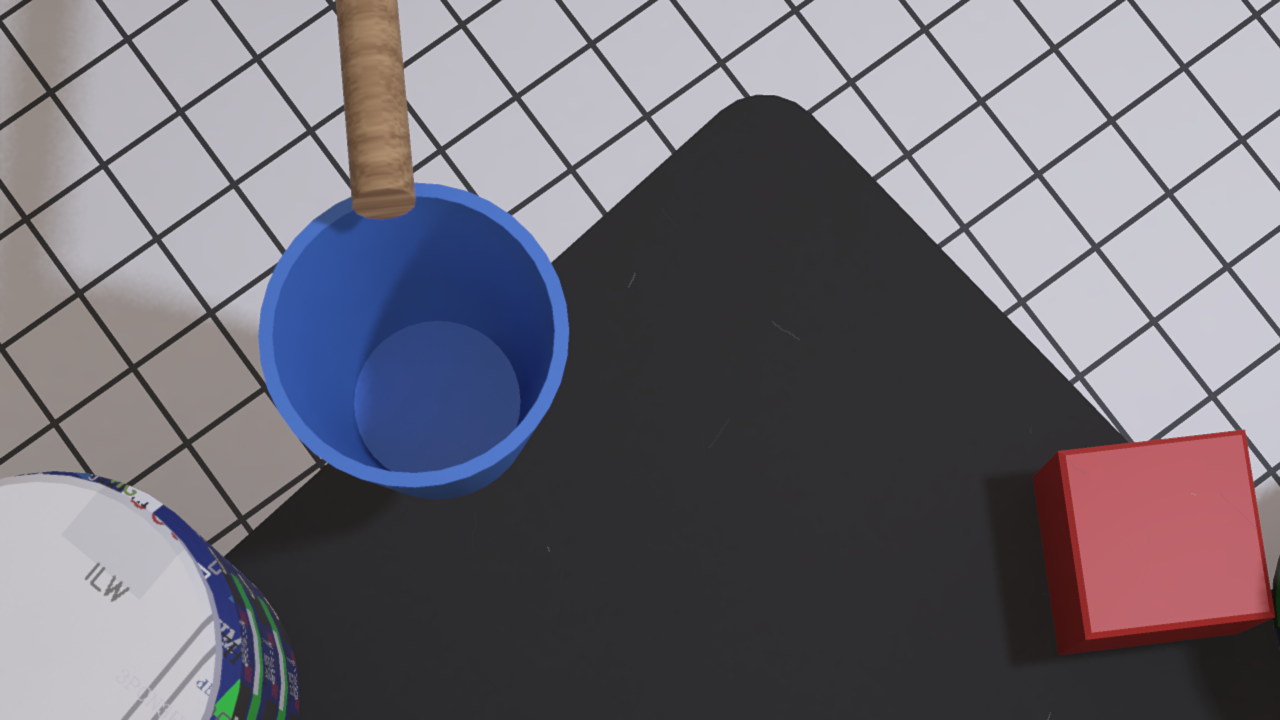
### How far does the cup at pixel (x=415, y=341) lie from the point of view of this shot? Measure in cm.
70

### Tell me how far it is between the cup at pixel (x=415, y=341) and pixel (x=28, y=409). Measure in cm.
13

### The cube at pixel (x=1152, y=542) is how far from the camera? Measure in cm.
72

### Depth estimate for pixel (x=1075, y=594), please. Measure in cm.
72

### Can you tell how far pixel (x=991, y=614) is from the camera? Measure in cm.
76

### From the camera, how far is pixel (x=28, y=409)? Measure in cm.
77

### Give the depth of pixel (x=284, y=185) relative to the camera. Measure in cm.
78

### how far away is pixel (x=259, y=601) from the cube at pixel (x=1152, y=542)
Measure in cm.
22

